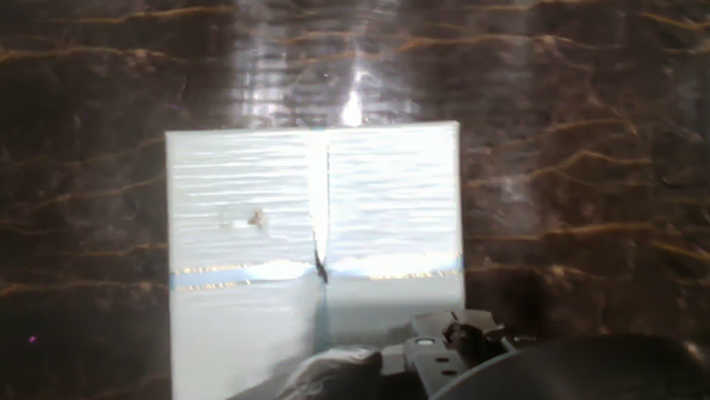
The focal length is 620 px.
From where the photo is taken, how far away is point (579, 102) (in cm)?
39.7

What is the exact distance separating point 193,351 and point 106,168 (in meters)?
0.127

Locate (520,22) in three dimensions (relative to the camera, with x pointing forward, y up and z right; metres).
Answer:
(0.397, 0.112, 0.105)

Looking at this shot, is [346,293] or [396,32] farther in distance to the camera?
[396,32]

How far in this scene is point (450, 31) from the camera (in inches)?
15.60

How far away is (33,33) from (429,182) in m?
0.266

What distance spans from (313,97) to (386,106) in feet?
0.154

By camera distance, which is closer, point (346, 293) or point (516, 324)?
point (346, 293)

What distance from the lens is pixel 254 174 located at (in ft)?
1.200

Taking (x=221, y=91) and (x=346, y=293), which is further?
(x=221, y=91)

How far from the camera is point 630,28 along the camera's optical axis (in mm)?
398

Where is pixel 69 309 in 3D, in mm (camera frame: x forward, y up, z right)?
(388, -68, -178)

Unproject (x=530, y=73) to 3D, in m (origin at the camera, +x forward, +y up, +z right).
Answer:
(0.397, 0.080, 0.111)

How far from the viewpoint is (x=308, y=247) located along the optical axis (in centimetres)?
37.3

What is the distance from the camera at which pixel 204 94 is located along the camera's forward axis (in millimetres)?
393

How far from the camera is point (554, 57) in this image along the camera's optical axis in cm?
39.7

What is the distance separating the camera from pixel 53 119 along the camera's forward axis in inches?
15.37

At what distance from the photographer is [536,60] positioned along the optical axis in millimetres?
397

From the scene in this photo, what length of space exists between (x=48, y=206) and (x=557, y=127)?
0.323 m

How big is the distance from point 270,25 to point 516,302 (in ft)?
0.767

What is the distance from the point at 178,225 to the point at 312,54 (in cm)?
13.5
